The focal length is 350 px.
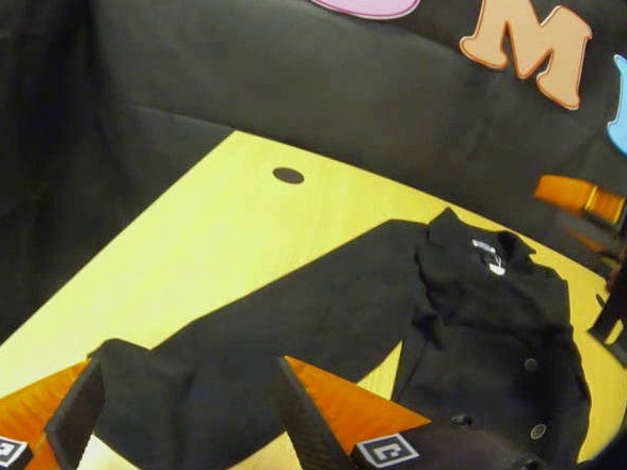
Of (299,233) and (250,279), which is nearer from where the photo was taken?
(250,279)

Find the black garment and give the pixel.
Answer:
(492, 328)

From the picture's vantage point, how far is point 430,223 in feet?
1.755

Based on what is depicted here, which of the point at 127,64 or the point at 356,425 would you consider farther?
the point at 127,64

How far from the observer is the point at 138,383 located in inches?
7.27

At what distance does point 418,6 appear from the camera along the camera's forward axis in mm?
503

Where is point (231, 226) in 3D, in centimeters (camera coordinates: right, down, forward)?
(-9.0, -1.1, 36.5)

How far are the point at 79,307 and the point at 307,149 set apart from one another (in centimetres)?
57.6

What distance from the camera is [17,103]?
0.370m

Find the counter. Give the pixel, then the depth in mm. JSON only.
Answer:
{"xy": [205, 254], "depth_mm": 316}

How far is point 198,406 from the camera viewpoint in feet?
0.639

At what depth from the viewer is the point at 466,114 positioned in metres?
0.622

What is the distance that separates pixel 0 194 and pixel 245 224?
459 millimetres

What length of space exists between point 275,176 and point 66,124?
1.607ft

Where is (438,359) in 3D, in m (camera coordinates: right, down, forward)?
(0.130, 0.131, 0.292)

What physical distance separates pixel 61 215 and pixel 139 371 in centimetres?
63.1

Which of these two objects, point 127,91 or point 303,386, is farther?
point 127,91

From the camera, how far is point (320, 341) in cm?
28.1

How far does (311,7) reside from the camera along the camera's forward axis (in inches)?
20.72
